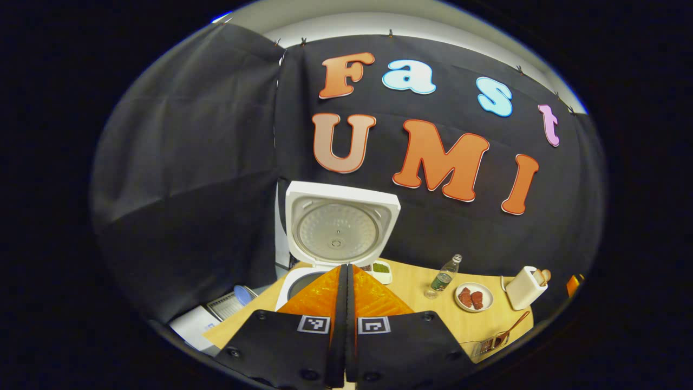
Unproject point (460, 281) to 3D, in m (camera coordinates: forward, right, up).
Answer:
(0.573, 0.521, -0.444)

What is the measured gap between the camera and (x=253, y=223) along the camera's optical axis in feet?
2.721

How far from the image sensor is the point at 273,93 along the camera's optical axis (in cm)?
76.0

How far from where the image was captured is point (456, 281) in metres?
0.575

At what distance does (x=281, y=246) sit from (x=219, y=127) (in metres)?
0.971

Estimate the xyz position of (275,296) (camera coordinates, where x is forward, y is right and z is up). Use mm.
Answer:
(422, -219, -353)

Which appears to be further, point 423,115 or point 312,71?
point 312,71

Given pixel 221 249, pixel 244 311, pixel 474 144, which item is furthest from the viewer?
pixel 221 249

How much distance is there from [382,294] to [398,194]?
0.630 meters

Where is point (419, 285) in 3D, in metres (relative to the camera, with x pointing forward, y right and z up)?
(0.564, 0.292, -0.409)

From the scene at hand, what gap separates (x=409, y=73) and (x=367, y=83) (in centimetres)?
19.7

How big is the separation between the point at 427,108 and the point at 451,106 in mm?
101

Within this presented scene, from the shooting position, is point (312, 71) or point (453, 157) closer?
point (453, 157)

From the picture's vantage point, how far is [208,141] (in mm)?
464

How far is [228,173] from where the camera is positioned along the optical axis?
1.942ft

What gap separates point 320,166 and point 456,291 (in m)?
0.897

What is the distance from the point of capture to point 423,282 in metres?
0.586

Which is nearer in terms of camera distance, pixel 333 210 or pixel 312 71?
pixel 333 210

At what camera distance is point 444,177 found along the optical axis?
583 mm

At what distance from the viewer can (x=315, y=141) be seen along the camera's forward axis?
31.98 inches

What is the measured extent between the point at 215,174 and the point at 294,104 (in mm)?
588

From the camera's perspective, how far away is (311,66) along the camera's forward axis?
691 millimetres

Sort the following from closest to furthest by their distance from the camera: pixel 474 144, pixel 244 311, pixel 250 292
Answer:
pixel 244 311 → pixel 474 144 → pixel 250 292
